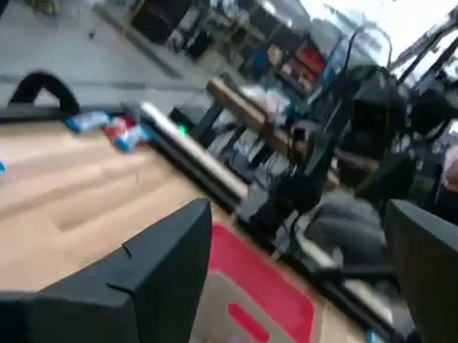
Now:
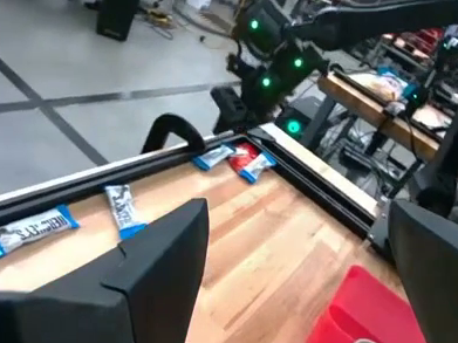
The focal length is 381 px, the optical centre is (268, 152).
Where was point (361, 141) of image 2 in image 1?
[246, 155]
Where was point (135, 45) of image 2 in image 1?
[10, 26]
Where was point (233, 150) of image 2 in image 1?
[110, 119]
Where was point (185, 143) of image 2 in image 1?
[58, 103]
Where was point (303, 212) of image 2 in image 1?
[176, 184]
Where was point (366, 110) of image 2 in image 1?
[249, 120]
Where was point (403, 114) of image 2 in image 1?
[284, 126]
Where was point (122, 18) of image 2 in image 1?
out of view
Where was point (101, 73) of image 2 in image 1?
out of view
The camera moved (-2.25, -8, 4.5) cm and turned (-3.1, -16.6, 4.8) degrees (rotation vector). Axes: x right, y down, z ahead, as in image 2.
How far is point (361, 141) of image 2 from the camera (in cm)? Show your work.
In image 1: (246, 155)
Lens distortion: small
Corrected for the turn = (246, 155) rotated by (3.1, 16.6, -4.8) degrees = (357, 131)
Parallax in y = 131 − 141 = -10 px
Pixels from centre = 131 − 152 = -21 px
Depth = (focal length × move down − pixels from centre × move ahead) ÷ parallax = (381 × (-8) − (-21) × 4.5) ÷ (-10) = (-3048 − (-94.5)) ÷ (-10) = -2953.5 ÷ (-10) = 295.4 cm
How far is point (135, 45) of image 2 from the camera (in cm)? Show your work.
In image 1: (10, 26)
Lens distortion: small
Corrected for the turn = (10, 26) rotated by (3.1, 16.6, -4.8) degrees = (136, 37)
Parallax in y = 37 − 45 = -8 px, too small to triangulate
Depth by eye ≈ 327.7 cm
